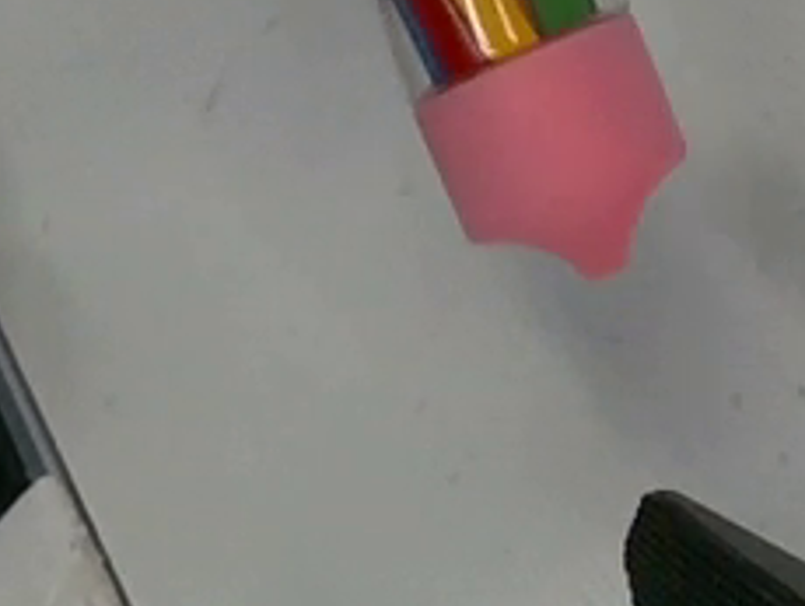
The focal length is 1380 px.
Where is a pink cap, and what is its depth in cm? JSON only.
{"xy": [554, 148], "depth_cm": 22.8}
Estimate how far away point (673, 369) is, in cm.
33.8
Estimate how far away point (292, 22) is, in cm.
46.2
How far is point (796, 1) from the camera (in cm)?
34.9
